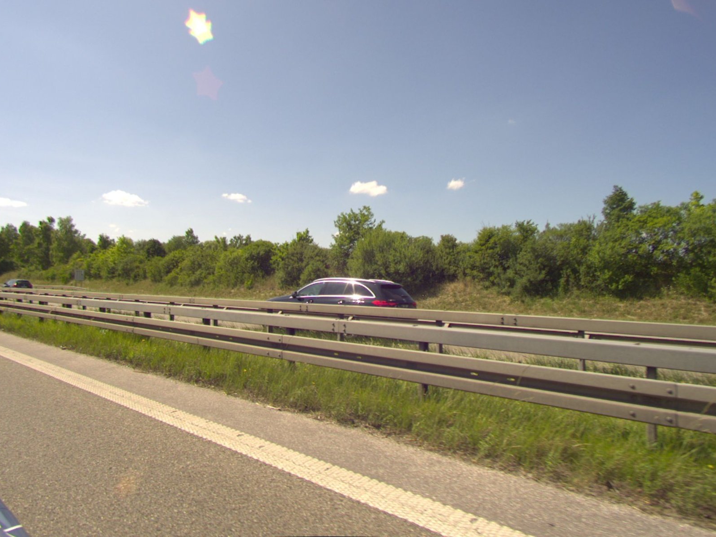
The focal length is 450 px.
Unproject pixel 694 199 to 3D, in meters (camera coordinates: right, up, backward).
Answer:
(20.39, 4.05, -28.47)

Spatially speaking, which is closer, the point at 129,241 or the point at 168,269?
the point at 168,269

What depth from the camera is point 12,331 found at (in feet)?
35.5

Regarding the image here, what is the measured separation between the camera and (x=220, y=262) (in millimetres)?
55779

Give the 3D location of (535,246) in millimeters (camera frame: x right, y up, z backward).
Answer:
(11901, 1466, -30829)

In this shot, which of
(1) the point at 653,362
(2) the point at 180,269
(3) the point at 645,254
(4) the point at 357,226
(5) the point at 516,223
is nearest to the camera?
(1) the point at 653,362

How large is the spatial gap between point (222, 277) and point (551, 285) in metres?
36.1

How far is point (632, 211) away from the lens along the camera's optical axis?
29.6 metres

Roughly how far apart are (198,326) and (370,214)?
32251mm

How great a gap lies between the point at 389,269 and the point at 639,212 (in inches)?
669

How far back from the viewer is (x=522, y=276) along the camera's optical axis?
3121 cm

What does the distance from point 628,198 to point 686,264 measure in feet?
19.8

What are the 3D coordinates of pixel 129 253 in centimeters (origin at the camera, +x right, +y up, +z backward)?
(-3940, 244, -7446)

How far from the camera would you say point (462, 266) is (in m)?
35.2

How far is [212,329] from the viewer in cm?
1051

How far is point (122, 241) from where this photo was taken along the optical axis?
7365cm

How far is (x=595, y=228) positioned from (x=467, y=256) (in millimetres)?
8755

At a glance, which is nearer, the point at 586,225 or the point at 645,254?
the point at 645,254

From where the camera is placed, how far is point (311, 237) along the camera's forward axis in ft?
161

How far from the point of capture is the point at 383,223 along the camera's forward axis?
42.5 m

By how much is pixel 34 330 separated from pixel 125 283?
211 feet

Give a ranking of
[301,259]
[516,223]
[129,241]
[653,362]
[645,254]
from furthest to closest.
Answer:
[129,241] → [301,259] → [516,223] → [645,254] → [653,362]
